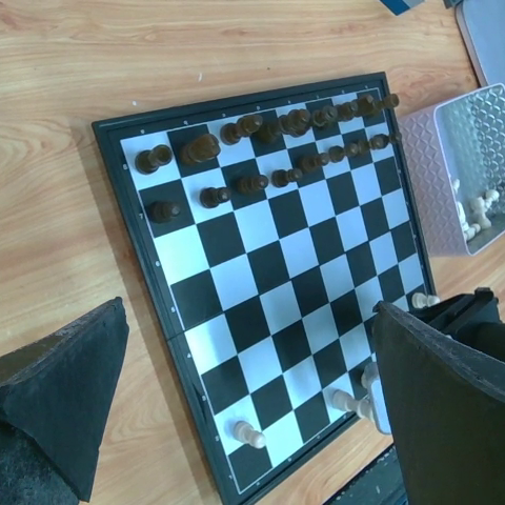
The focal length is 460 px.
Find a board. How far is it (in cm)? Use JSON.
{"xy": [273, 267], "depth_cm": 38.4}
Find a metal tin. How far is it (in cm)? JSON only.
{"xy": [496, 21], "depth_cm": 64.4}
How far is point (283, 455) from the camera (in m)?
0.387
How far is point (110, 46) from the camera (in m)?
0.329
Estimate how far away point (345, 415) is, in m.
0.430
